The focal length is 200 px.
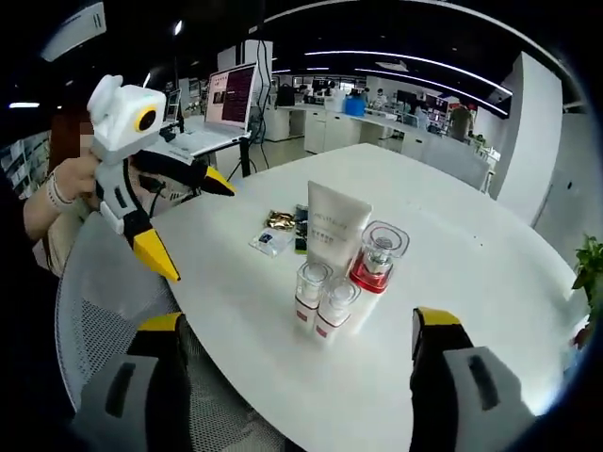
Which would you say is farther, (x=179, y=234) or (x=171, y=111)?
(x=171, y=111)

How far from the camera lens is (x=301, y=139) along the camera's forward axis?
3692 millimetres

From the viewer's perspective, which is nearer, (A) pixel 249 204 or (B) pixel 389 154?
(A) pixel 249 204

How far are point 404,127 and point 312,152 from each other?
58.44 inches

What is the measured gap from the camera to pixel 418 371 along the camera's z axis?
55 millimetres

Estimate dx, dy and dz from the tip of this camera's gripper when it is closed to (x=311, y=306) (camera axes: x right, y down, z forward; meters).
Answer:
(0.000, 0.025, 0.058)

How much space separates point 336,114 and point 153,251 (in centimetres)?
284.7

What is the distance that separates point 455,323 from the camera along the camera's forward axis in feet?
0.212

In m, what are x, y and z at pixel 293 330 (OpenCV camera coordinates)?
(-0.009, 0.140, 0.241)

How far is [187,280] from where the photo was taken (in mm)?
292

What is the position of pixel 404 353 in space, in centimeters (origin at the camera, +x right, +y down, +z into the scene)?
(14.4, 17.6, 20.4)

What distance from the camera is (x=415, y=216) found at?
0.472 meters

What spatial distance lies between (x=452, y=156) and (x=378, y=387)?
163.6 cm

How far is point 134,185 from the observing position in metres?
0.175

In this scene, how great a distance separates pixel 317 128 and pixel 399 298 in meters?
2.927

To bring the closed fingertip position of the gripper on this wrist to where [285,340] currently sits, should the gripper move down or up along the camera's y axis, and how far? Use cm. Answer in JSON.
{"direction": "down", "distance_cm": 9.4}

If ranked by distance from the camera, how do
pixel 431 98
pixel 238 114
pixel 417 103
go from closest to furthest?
pixel 238 114 → pixel 431 98 → pixel 417 103

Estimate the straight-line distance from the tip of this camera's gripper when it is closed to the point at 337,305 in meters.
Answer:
0.039

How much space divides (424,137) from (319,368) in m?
2.376

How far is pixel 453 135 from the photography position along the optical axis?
93.37 inches

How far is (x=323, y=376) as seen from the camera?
18.9 centimetres

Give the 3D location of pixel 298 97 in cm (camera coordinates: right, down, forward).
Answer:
(-3.8, -267.7, 351.6)

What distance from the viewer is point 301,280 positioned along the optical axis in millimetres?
177

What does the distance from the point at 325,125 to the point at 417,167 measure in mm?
2156

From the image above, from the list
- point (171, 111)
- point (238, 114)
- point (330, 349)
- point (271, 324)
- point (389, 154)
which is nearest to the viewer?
point (330, 349)

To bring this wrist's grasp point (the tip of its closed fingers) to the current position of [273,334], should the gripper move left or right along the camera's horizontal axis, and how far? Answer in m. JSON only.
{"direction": "left", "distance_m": 0.046}

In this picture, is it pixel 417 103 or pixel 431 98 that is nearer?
pixel 431 98
